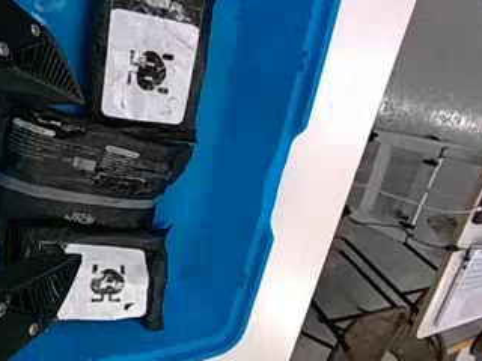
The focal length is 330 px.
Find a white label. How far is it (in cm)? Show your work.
Position in the image: (152, 42)
Edges: (107, 61), (192, 75)
Apparent size = √((192 − 107)² + (75 − 61)²) = 86 px
Real size ≈ 5.7 cm
Depth = focal length × real size / apparent size = 330 × 5.7 / 86 = 21.9 cm
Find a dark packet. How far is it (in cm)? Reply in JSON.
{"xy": [67, 169], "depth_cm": 20.6}
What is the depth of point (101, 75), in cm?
20.5
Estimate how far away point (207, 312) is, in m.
0.303
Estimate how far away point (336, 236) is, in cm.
174.6
